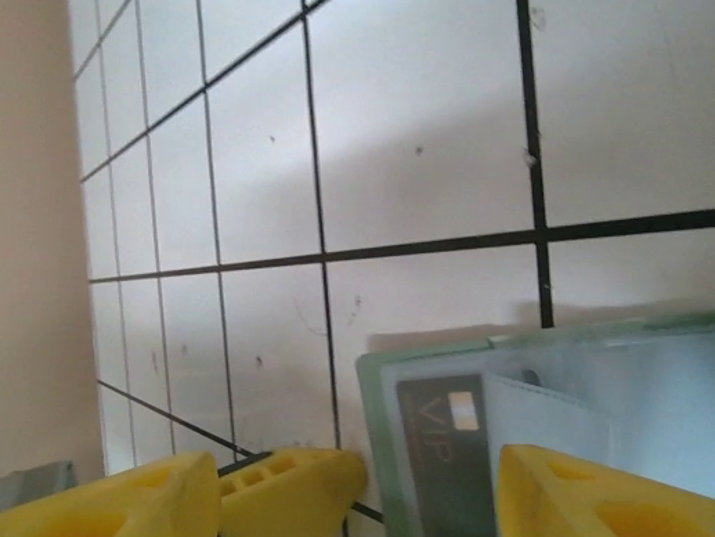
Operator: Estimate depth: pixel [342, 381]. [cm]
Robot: 21.8 centimetres
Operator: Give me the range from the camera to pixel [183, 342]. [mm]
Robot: 350 millimetres
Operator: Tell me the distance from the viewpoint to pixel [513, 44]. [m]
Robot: 0.148 metres
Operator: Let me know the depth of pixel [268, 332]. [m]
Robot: 0.262 metres
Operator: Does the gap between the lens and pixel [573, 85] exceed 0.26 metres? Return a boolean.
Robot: False
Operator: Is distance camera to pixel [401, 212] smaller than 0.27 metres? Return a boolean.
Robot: True
